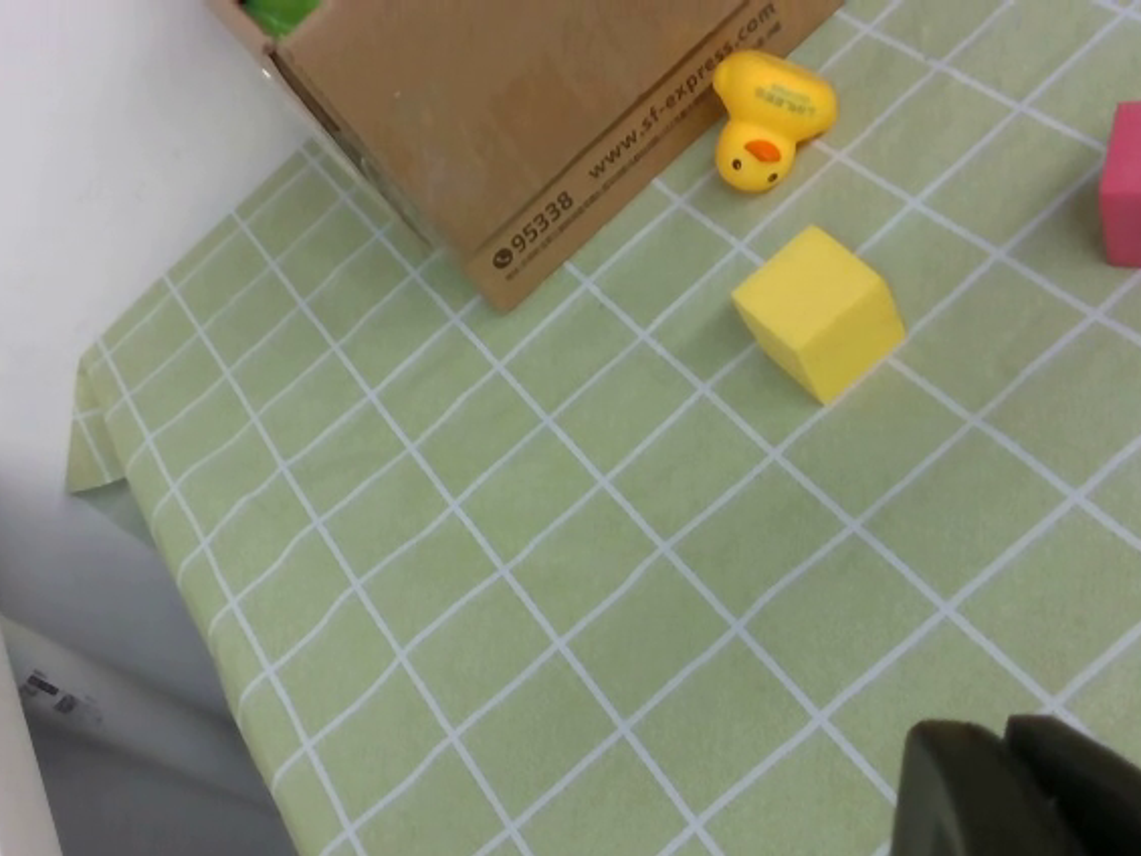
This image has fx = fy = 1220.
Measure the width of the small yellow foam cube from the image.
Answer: Maybe 43 millimetres.
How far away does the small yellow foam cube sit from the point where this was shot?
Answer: Depth: 391 millimetres.
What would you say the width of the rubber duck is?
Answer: Approximately 38 millimetres.
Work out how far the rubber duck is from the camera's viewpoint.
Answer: The rubber duck sits about 449 millimetres away.
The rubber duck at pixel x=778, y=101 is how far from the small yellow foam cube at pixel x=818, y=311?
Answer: It comes to 103 millimetres.
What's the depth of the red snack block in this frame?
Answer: I'd estimate 357 millimetres.
